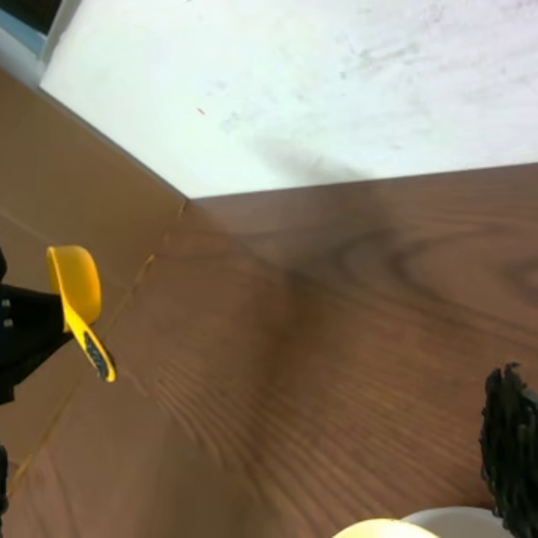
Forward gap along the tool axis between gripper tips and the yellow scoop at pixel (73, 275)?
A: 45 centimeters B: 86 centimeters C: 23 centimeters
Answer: C
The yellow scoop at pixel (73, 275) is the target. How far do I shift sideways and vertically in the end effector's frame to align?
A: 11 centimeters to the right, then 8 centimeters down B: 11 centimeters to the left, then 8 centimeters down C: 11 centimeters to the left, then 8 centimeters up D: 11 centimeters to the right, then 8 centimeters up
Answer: B
